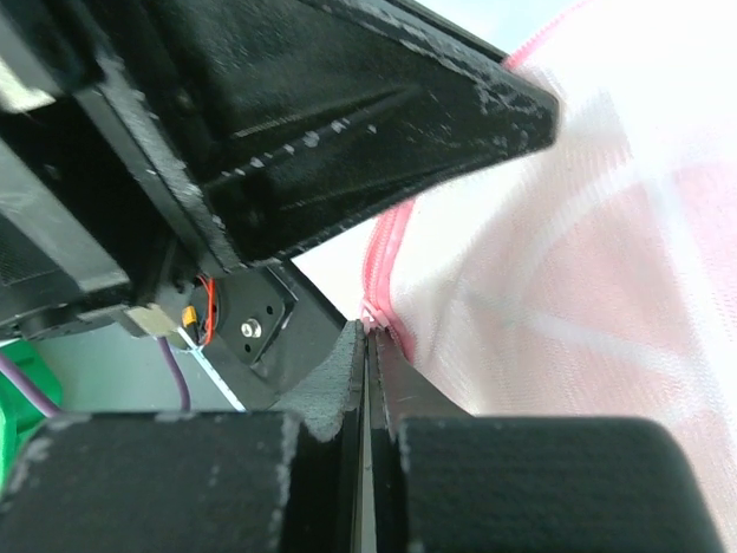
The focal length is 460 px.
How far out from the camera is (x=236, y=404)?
0.36 m

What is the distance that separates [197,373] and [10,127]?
1.098ft

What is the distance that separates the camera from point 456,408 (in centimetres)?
7.9

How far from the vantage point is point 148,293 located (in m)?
0.10

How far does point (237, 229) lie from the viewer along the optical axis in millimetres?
106

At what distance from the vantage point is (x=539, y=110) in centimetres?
10.9

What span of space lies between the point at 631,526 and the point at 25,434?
0.62m

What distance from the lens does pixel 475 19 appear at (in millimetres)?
209

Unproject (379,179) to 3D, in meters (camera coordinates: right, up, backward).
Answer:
(0.003, 0.024, -0.114)

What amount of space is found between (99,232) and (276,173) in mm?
39

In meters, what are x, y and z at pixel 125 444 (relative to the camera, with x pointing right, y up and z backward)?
(-0.018, -0.012, -0.033)

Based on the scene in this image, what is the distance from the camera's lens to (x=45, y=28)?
6.8 centimetres

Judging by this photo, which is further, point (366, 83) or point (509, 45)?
point (509, 45)

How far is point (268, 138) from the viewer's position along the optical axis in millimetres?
100

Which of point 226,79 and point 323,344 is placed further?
point 323,344

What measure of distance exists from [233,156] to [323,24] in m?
0.03

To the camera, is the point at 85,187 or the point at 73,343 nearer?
the point at 85,187
